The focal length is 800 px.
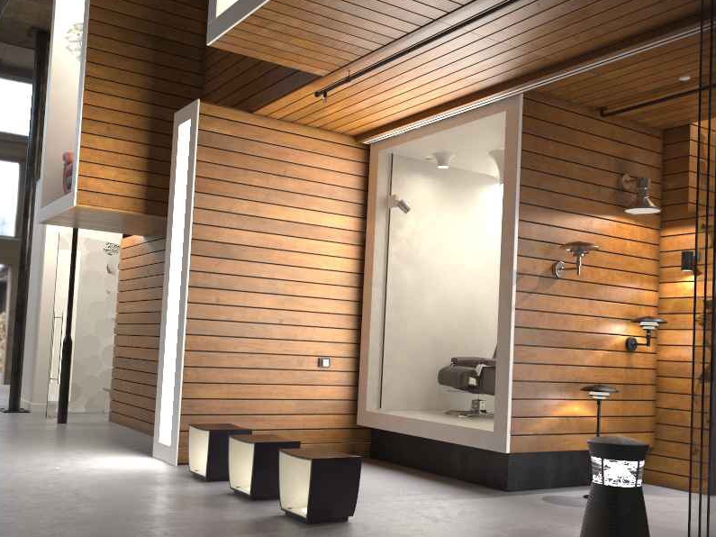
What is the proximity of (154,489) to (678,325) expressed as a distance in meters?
4.40

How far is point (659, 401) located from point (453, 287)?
89.3 inches

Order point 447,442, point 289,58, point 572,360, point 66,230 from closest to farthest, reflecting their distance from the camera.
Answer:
1. point 289,58
2. point 572,360
3. point 447,442
4. point 66,230

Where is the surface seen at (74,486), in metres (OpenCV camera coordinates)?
(-1.94, 1.49, 5.40)

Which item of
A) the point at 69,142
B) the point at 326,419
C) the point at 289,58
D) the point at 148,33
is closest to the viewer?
the point at 289,58

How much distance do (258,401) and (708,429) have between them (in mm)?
4316

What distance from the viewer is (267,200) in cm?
715

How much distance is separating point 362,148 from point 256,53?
2246mm

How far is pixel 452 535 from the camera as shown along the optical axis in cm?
448

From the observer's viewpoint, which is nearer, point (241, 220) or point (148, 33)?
point (241, 220)

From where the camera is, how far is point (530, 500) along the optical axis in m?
5.71

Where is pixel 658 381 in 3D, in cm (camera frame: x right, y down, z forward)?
(257, 97, 677)

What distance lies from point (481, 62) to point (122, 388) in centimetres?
607

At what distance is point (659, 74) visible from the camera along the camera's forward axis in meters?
5.66

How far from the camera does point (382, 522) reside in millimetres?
4746

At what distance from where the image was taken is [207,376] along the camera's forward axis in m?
6.74

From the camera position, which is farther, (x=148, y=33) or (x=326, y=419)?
(x=148, y=33)

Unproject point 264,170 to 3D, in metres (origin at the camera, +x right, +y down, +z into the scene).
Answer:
(-0.83, -0.87, 7.15)

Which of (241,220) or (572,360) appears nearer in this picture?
(572,360)

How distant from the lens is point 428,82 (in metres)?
6.08

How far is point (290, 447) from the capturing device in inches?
209

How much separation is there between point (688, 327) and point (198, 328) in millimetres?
4093

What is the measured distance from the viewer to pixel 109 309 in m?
10.9
